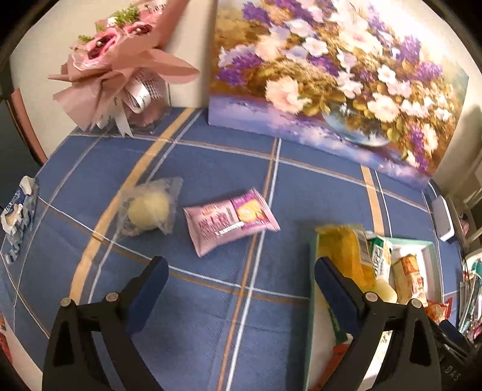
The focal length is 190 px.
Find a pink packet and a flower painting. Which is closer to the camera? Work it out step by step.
Pink packet: at (229, 221), depth ≈ 21.2 cm
Flower painting: at (331, 75), depth ≈ 24.3 cm
Depths: 21.2 < 24.3
Closer to the camera: pink packet
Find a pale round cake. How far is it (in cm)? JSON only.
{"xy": [148, 207], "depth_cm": 20.6}
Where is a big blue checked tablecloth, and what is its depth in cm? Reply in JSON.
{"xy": [211, 301], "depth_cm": 19.1}
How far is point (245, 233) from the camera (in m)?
0.215
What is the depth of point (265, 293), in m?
0.200
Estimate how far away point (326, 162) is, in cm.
33.6
